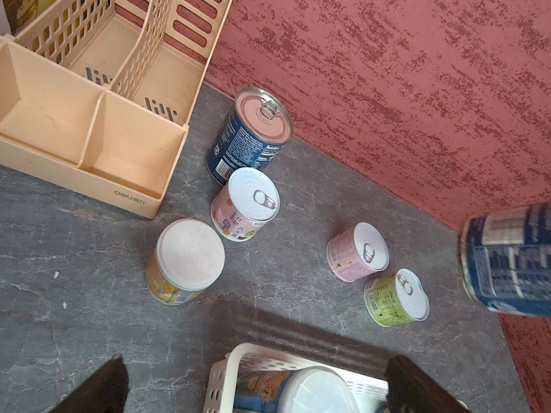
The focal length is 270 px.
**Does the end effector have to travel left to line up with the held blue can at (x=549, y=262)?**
no

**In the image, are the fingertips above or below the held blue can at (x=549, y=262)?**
below

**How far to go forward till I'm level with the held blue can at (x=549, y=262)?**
about 8.7 centimeters

